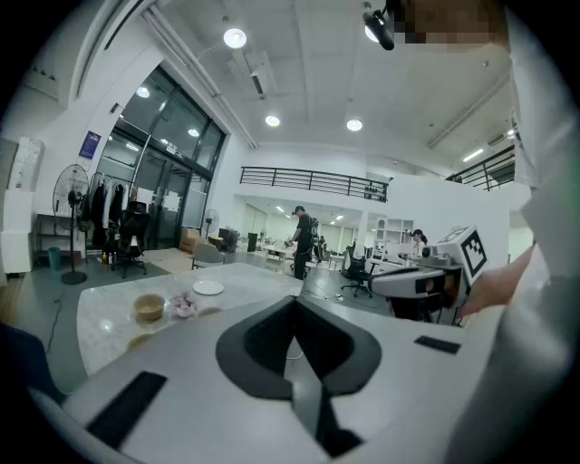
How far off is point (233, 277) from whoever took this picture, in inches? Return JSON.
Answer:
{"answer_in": 33}
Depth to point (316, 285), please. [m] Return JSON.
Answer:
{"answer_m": 3.04}
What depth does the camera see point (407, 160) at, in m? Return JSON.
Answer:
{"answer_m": 4.41}
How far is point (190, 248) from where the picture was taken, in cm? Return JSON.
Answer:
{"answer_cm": 338}
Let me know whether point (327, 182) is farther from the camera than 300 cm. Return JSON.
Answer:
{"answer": true}
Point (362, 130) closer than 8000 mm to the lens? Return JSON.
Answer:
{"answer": true}
